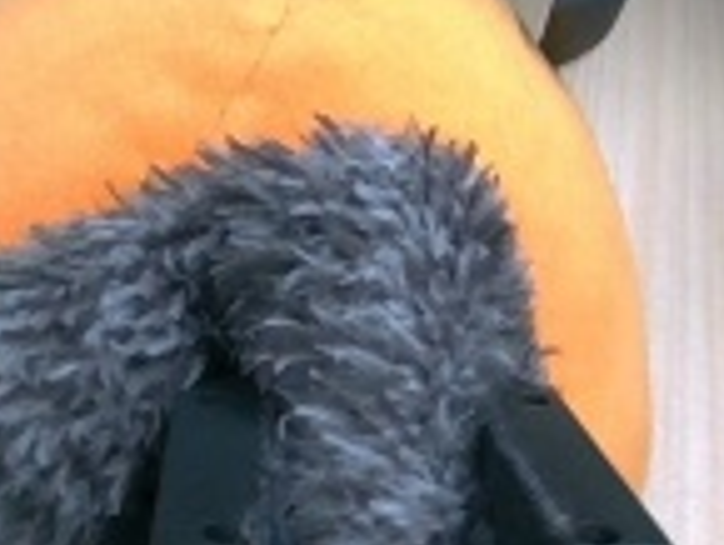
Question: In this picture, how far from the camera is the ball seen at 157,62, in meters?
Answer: In camera coordinates, the ball seen at 157,62 has a depth of 0.112 m.

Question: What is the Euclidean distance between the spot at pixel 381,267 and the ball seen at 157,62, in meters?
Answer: In the real scene, the spot at pixel 381,267 and the ball seen at 157,62 are separated by 0.036 m, point to point.

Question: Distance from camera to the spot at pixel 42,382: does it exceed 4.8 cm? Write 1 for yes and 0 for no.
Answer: 1

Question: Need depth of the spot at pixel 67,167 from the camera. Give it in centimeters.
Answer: The spot at pixel 67,167 has a depth from the camera of 10.6 cm.

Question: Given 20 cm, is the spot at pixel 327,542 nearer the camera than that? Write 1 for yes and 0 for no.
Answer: 1

